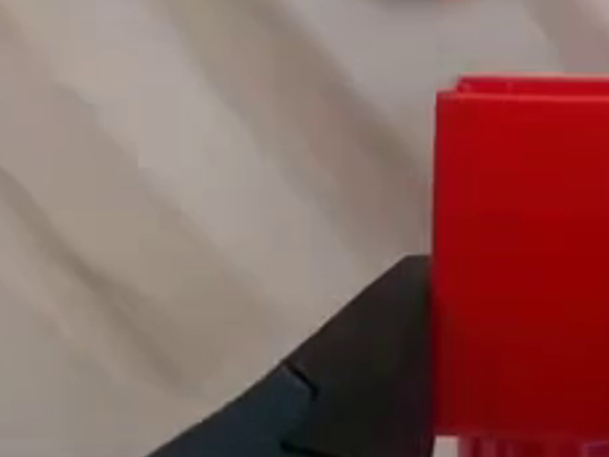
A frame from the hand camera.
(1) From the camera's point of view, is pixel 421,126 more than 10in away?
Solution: No.
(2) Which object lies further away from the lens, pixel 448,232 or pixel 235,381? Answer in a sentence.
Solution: The farther one is pixel 235,381.
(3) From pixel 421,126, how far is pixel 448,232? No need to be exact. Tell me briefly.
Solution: About 3in.
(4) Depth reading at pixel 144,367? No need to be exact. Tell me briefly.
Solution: About 8in.
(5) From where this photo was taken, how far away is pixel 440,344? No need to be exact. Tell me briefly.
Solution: Roughly 4in.
